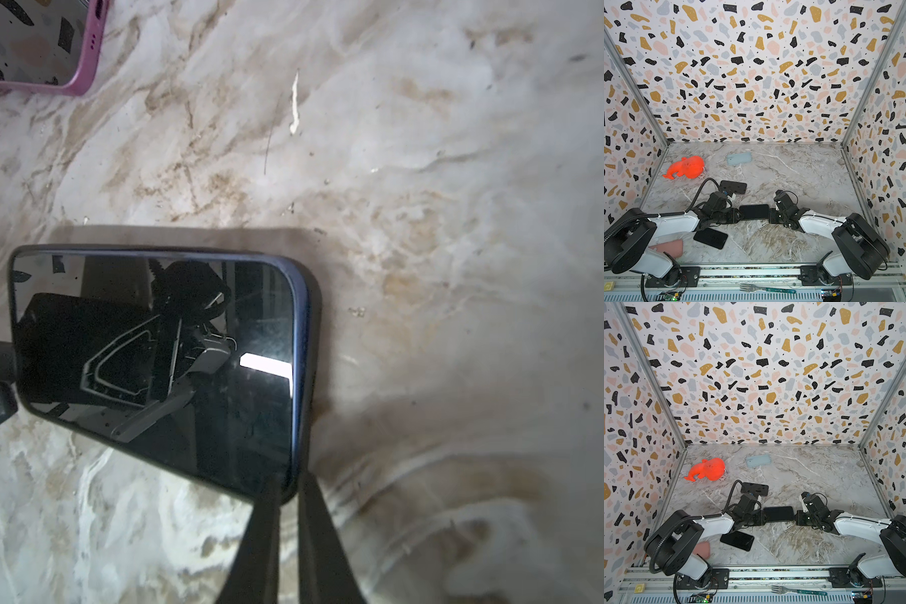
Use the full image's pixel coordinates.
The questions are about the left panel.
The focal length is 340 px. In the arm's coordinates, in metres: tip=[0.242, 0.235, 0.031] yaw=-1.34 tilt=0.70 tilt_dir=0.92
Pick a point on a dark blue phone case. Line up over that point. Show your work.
Dark blue phone case: at (305, 365)
Where the gripper would land: (295, 484)
Offset right in the image ≈ 0.004 m
Offset up in the image ≈ 0.033 m
Image right, in the arm's axes = (cos(yaw), sin(yaw)) = (cos(-1.34), sin(-1.34)) = (0.229, -0.973)
Image up, in the arm's axes = (-sin(yaw), cos(yaw)) = (0.973, 0.229)
Move = offset right * image right + offset up * image up = 0.004 * (0.229, -0.973) + 0.033 * (0.973, 0.229) = (0.033, 0.004) m
Goal = tip + move = (0.242, 0.235) + (0.033, 0.004) = (0.275, 0.239) m
Length of the move = sqrt(0.033^2 + 0.004^2) = 0.033 m
Lined up before moving (within 0.02 m)? 0.033 >= 0.02, so no
